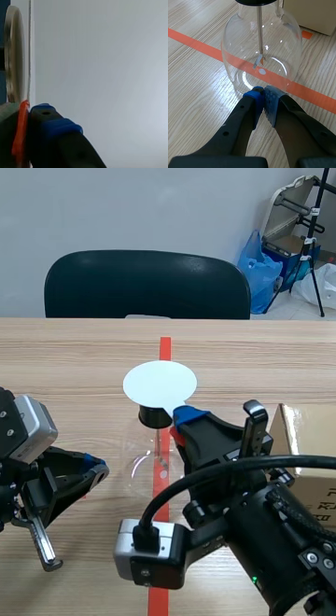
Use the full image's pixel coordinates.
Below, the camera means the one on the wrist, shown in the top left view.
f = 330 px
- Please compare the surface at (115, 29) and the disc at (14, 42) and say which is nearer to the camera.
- The disc at (14, 42).
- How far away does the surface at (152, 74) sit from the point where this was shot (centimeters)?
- Around 150.7 cm.
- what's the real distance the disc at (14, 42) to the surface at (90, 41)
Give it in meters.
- Around 1.213 m.
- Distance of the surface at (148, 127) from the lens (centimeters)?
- Around 191.8 cm.
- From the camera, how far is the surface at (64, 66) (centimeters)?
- Around 145.9 cm.
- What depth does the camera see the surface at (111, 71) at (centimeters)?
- Around 149.1 cm.
